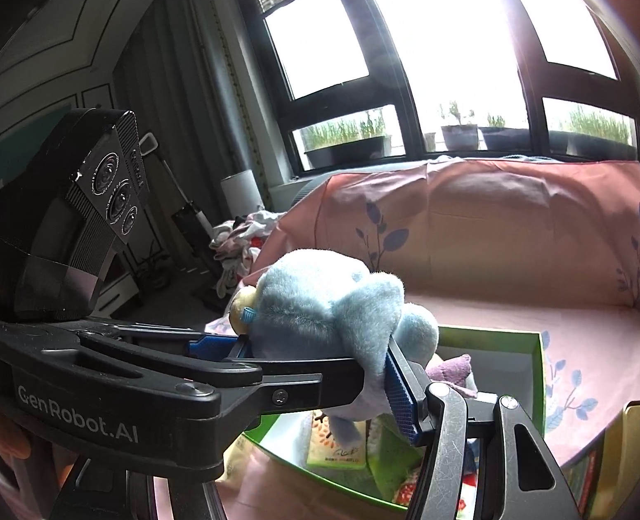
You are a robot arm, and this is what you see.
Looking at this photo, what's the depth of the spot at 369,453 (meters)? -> 0.173 meters.
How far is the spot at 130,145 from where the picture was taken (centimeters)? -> 8.1 centimeters.
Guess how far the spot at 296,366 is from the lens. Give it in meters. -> 0.075 meters.
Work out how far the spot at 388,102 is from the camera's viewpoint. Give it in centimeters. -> 92.2 centimeters.
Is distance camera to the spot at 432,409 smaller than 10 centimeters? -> Yes.
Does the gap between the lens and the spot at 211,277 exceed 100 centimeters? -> Yes.
